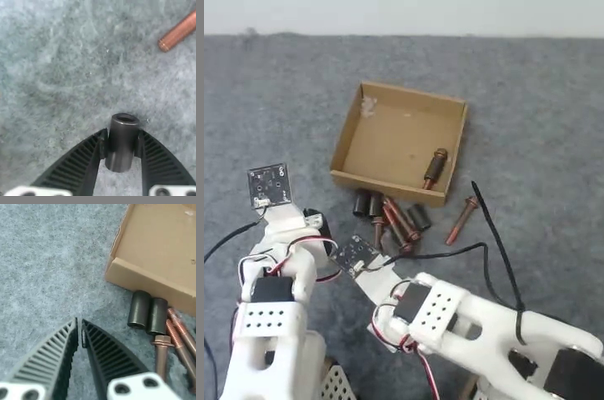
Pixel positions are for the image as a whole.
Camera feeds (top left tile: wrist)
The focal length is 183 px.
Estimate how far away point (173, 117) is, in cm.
12.4
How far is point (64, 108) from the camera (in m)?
0.127
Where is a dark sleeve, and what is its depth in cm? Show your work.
Position in the image: (122, 132)
Edges: (117, 172), (127, 113)
Apparent size = √((127 − 117)² + (172 − 113)²) = 60 px
Actual size ≈ 3.7 cm
Depth = focal length × actual size / apparent size = 183 × 3.7 / 60 = 11.3 cm
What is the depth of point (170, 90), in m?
0.119
